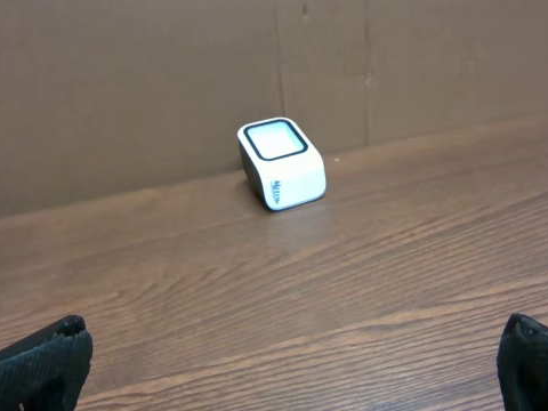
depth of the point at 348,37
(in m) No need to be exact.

0.58 metres

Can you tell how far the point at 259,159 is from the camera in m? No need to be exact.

0.48 metres

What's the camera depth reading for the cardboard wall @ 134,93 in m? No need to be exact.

0.55 metres

